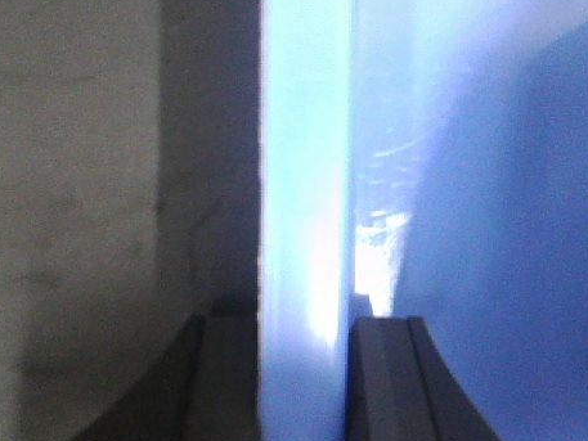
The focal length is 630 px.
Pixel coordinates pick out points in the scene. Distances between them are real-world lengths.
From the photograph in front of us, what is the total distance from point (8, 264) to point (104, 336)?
21mm

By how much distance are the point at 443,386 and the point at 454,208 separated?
0.056 meters

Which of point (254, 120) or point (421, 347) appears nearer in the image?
point (421, 347)

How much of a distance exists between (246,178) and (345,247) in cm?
4.3

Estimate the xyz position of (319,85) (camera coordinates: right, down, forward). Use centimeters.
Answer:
(0.4, -2.1, 9.7)

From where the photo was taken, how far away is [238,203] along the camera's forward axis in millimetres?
132

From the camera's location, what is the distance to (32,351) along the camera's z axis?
0.120 metres

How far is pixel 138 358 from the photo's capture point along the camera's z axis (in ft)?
0.388

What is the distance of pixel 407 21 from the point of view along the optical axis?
5.41 inches

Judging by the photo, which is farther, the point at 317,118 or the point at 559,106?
the point at 559,106

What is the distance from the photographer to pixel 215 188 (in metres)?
0.125

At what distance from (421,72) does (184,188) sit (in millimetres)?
59

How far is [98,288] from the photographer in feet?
0.382

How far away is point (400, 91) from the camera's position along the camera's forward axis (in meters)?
0.137

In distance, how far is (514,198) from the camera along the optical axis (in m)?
0.141

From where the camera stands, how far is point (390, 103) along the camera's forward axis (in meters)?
0.137

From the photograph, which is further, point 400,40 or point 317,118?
point 400,40

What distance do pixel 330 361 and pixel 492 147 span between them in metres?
0.069

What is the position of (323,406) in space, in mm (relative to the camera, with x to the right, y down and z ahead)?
(5, 28, 96)

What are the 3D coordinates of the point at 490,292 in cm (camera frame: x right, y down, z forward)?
(4.4, 1.6, 14.0)

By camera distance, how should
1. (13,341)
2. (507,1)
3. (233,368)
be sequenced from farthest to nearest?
1. (507,1)
2. (13,341)
3. (233,368)

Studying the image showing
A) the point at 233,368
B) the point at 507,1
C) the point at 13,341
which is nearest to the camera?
the point at 233,368

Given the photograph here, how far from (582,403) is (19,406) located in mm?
120
